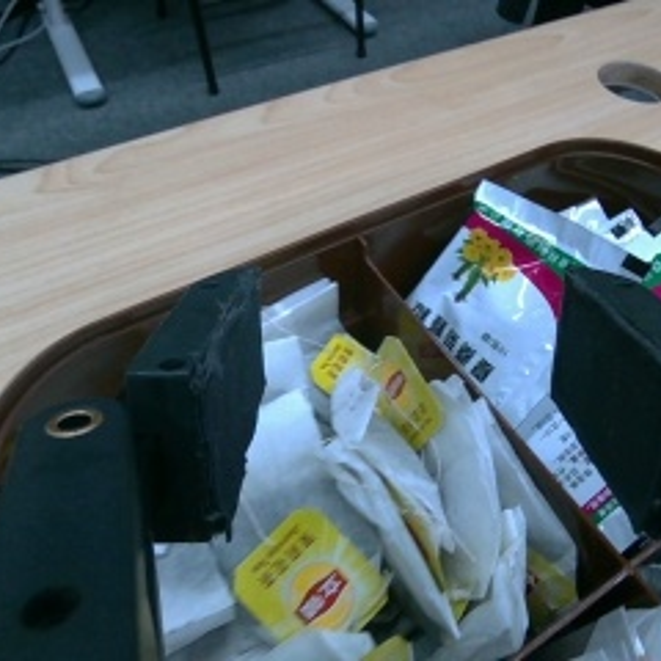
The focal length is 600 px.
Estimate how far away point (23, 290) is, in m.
0.25
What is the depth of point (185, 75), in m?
1.55
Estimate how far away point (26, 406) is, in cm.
15.7
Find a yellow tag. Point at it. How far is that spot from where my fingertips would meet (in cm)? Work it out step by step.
Where the fingertips would meet: pixel (395, 304), depth ≈ 10.8 cm
Yellow tag: pixel (309, 585), depth ≈ 14.6 cm
Forward = object depth - fingertip depth = 14.6 - 10.8 = 3.8 cm
Right of the fingertips ≈ -1.9 cm
Down from the fingertips ≈ 6.7 cm
Straight-line distance = sqrt(forward^2 + right^2 + down^2) = sqrt(3.8^2 + (-1.9)^2 + 6.7^2) = 7.9 cm
